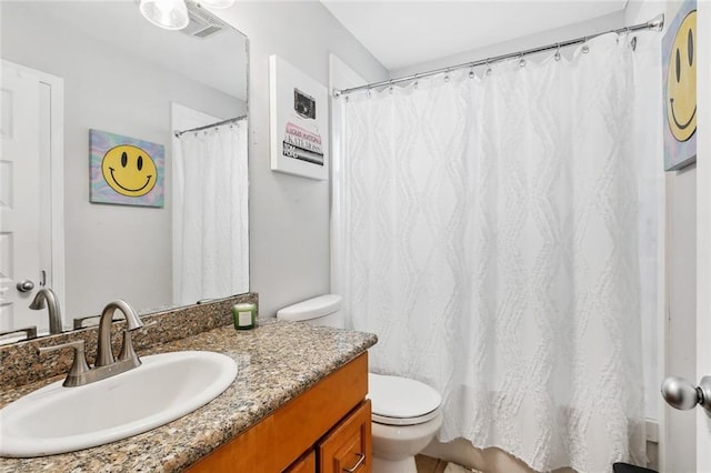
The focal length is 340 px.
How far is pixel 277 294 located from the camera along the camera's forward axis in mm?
1598

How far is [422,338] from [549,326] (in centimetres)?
58

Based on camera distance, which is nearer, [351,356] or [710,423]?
[710,423]

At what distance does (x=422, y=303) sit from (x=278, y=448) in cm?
114

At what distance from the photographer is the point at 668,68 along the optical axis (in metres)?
1.27

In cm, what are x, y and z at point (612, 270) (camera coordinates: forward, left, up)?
(136, -102, -13)

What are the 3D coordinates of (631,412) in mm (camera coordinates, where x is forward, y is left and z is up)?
(1409, -1131, -721)

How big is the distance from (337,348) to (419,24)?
2.00 meters

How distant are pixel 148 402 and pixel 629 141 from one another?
1.86 metres

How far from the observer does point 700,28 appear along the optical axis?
602mm

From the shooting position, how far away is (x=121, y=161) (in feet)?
3.31

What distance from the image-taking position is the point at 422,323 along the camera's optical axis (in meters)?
1.77

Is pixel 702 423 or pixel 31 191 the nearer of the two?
pixel 702 423

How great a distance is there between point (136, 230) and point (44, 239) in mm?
223

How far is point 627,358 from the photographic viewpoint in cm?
138

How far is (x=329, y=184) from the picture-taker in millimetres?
2010

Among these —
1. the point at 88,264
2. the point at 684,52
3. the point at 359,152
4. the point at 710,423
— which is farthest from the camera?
the point at 359,152

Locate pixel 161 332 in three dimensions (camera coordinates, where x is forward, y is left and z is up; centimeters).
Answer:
(107, 60, -30)

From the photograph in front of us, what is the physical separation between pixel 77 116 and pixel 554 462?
215 centimetres

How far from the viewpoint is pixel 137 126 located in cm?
105

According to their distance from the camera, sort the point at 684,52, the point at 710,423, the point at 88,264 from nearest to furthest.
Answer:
the point at 710,423
the point at 88,264
the point at 684,52

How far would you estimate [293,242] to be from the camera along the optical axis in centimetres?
172
